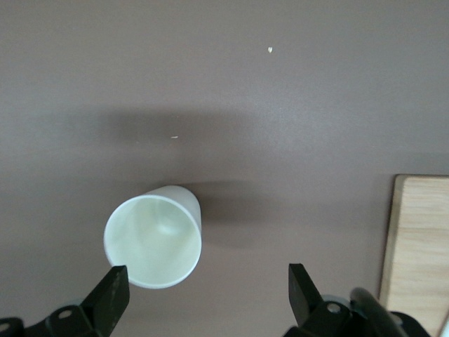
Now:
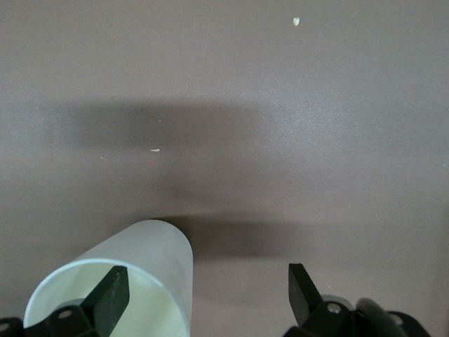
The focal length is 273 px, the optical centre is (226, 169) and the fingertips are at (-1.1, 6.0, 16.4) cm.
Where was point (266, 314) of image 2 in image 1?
[252, 254]
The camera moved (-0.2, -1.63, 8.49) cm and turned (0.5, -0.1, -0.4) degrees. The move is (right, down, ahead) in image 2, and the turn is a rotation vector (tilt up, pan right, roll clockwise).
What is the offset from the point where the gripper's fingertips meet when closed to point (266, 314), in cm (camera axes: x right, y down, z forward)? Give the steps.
Match in image 1: (252, 254)
Lens distortion: small
Corrected for the turn = (252, 254) rotated by (-0.5, 0.1, 0.4) degrees = (252, 257)
Parallax in y = 257 - 314 = -57 px
Pixels from centre = 257 - 169 = 88 px
Depth = (focal length × move down - pixels from centre × move ahead) / parallax = (273 × (-1.63) - 88 × 8.49) / (-57) = (-444.99 - 747.12) / (-57) = -1192.11 / (-57) = 20.9 cm
Right of the camera = (x - centre x) × depth / focal length = (266 - 226) × 20.9 / 273 = 3.1 cm
Down from the camera = (y - centre y) × depth / focal length = (314 - 169) × 20.9 / 273 = 11.1 cm
Offset = (right, down, depth) - fingertips = (3.1, 11.1, 20.9) - (-1.1, 6.0, 16.4) = (4.2, 5.1, 4.5) cm
Is that point where the fingertips would close? no
